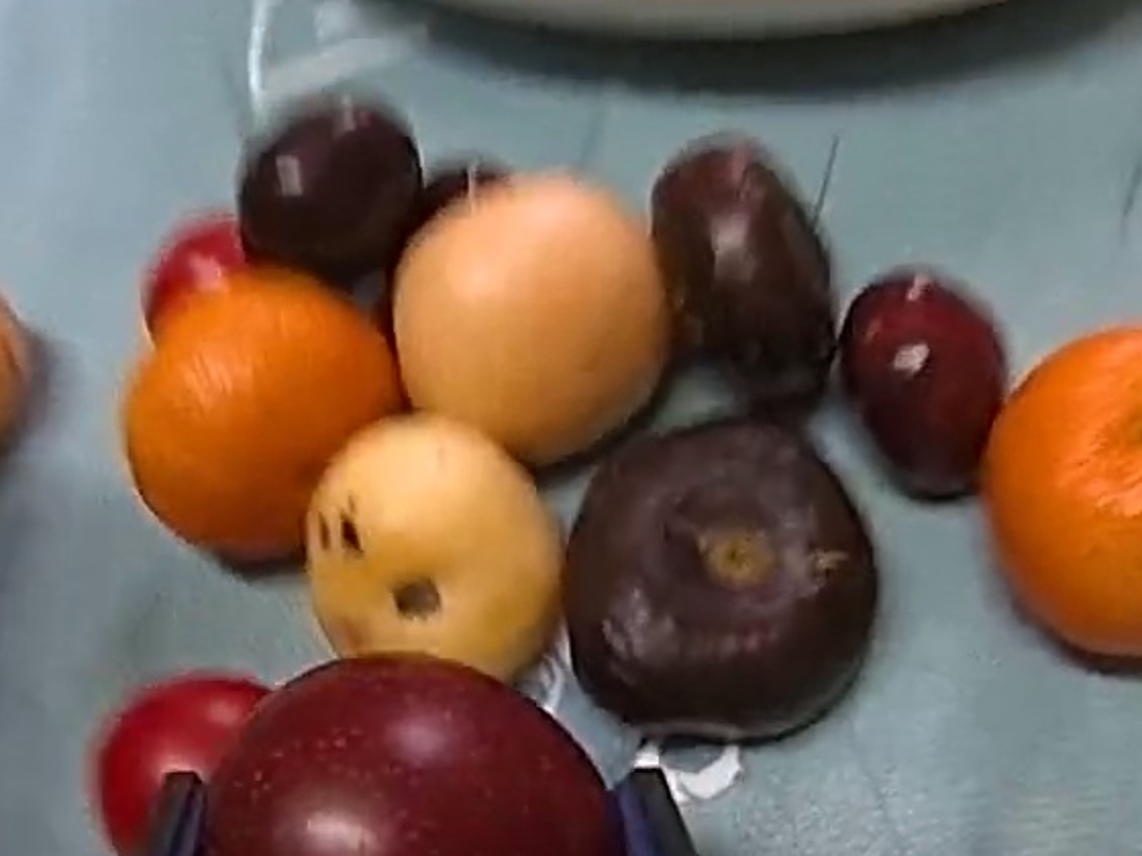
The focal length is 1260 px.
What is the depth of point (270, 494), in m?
0.186
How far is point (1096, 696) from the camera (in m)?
0.160
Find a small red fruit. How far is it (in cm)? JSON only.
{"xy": [164, 736], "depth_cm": 16.9}
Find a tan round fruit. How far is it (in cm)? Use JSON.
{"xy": [531, 323], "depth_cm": 18.0}
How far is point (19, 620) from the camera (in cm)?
21.4
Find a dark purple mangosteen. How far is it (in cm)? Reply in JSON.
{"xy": [718, 581], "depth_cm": 16.5}
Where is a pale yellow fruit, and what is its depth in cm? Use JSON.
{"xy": [435, 535], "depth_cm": 16.6}
